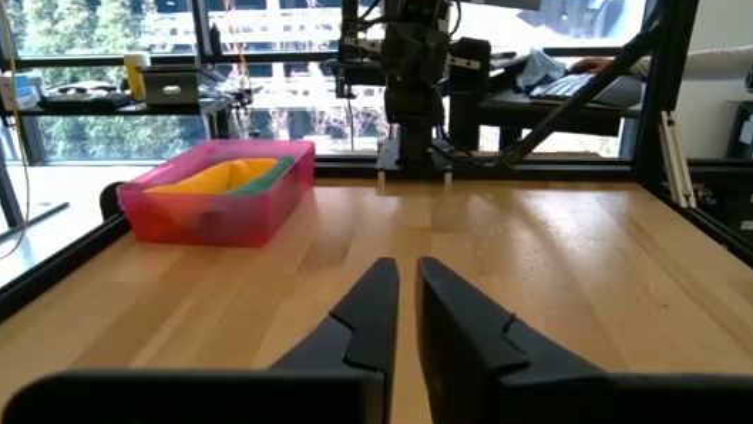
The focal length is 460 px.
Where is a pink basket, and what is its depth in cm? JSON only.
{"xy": [214, 211], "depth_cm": 53.9}
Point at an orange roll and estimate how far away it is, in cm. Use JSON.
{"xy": [209, 181], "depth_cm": 62.1}
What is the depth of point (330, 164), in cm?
80.4
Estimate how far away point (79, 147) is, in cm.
334.0
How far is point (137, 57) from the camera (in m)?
2.14
